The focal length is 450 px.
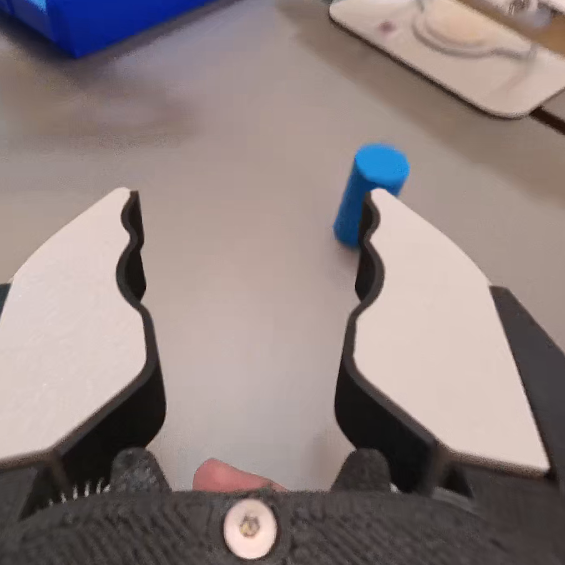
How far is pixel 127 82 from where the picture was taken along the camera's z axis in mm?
347

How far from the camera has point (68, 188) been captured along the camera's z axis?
28.5cm

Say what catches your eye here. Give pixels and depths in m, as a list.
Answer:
- white stand (461,53): 0.413 m

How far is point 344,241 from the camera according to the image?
0.930 ft

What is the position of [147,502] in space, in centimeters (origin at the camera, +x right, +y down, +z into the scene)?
(-1.6, 2.5, 5.5)

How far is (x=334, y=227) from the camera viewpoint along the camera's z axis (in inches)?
11.29

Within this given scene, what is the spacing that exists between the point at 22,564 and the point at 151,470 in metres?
0.016

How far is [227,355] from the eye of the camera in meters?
0.241

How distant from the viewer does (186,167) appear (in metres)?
0.305

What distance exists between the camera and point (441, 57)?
0.406 meters

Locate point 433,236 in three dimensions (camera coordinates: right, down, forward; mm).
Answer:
(35, -12, 107)

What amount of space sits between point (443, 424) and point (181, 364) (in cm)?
18.3

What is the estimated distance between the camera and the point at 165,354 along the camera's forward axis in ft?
0.778
